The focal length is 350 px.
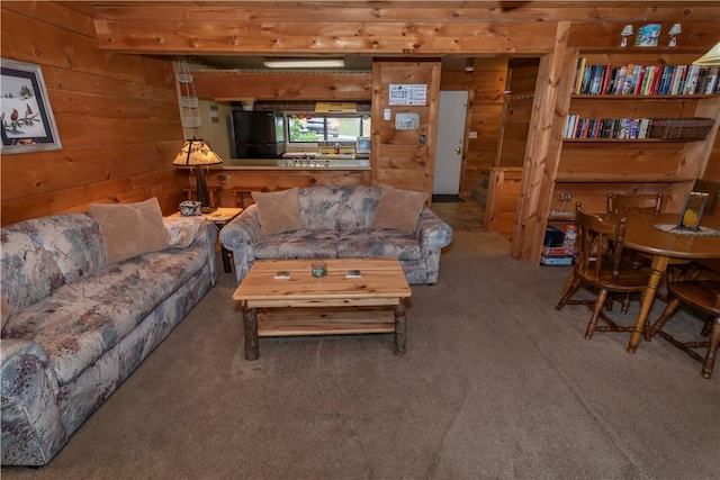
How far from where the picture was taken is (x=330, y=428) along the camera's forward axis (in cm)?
168

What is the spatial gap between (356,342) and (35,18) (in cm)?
304

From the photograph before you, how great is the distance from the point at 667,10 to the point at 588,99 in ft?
2.92

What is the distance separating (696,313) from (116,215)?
4425mm

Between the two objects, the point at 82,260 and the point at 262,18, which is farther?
the point at 262,18

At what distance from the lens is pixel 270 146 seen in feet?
19.7

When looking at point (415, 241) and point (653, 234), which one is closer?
point (653, 234)

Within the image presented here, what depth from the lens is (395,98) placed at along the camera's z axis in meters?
4.12

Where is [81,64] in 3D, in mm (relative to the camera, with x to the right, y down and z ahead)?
(-2190, -1381, 2777)

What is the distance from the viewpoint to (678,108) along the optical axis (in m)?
3.37

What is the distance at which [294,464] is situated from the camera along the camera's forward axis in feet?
4.93

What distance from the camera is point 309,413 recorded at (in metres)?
1.77

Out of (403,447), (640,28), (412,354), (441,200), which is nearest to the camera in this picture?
(403,447)

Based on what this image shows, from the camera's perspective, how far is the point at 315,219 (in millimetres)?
3545

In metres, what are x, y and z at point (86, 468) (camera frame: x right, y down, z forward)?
(-1.15, 0.96, 1.48)

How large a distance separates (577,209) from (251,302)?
221 centimetres

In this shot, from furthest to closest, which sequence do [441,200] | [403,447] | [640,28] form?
[441,200] > [640,28] > [403,447]

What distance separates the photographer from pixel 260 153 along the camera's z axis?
6.05m

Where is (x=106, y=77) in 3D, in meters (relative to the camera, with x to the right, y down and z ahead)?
(-2.19, -1.41, 3.05)

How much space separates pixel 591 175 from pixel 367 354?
288 cm

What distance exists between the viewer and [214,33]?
311 centimetres

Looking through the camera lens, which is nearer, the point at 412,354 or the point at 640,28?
the point at 412,354

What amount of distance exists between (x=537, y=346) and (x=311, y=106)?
5114 millimetres
